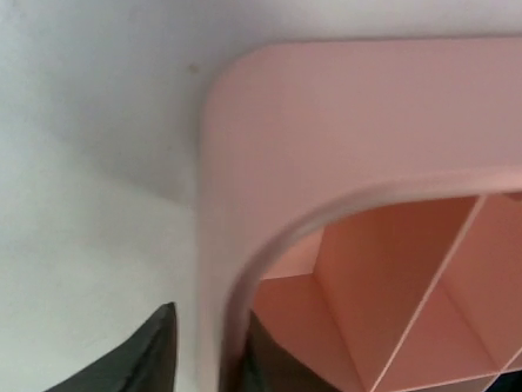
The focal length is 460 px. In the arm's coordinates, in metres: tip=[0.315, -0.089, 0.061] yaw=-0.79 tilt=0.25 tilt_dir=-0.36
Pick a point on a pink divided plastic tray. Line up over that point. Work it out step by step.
Pink divided plastic tray: at (402, 192)
Where the gripper would land: (185, 219)
Gap right in the picture ≈ 0.029 m
Gap up in the picture ≈ 0.069 m
Picture right, in the arm's axes = (cos(yaw), sin(yaw)) = (cos(-0.79), sin(-0.79)) = (0.704, -0.710)
Picture up, in the arm's axes = (-sin(yaw), cos(yaw)) = (0.710, 0.704)
Move = gap right · picture right + gap up · picture up = 0.029 · (0.704, -0.710) + 0.069 · (0.710, 0.704) = (0.069, 0.028) m
New position = tip + move = (0.315, -0.089) + (0.069, 0.028) = (0.384, -0.061) m
Distance to move = √(0.069² + 0.028²) = 0.074 m
Lined up before moving (within 0.02 m)? 0.074 ≥ 0.02, so no
